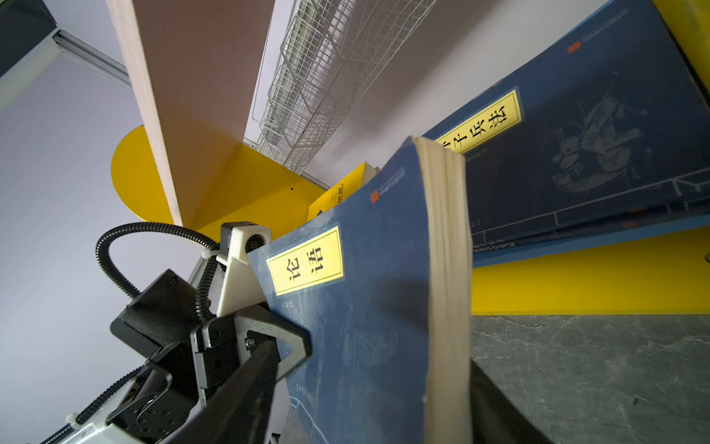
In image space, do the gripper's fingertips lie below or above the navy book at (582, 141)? below
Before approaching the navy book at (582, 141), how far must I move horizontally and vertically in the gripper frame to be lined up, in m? 0.142 to the right; 0.055 up
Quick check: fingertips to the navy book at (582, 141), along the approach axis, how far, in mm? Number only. 94
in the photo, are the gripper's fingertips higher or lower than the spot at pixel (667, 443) higher
